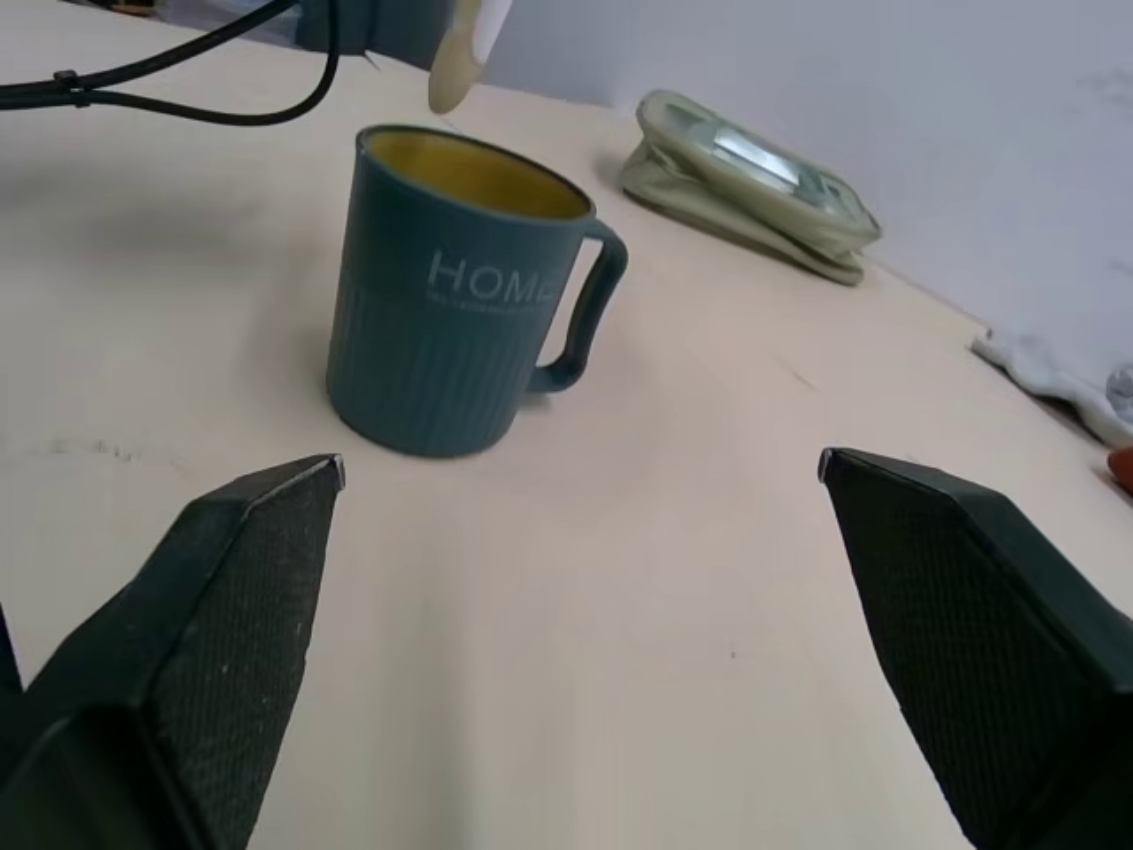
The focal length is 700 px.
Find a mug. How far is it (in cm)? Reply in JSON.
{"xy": [464, 293], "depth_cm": 21.0}
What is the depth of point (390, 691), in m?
0.175
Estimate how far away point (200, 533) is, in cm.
6.8
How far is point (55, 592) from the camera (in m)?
0.167
